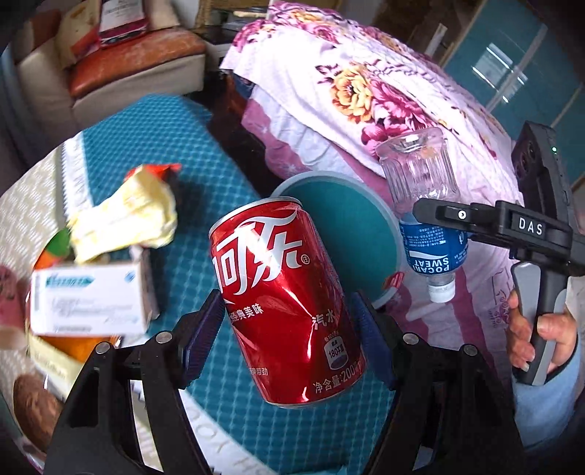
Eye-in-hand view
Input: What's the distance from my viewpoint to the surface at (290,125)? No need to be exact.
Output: About 53 cm.
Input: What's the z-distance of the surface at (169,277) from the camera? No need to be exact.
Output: About 19 cm.
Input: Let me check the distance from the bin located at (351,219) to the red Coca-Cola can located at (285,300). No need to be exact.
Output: About 38 cm.
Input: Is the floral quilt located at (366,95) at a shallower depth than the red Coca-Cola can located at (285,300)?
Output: No.
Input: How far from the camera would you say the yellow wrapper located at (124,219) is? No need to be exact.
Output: About 14 cm.
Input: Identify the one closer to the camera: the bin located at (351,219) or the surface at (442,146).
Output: The surface at (442,146).
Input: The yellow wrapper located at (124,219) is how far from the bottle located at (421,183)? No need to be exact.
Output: About 23 cm.
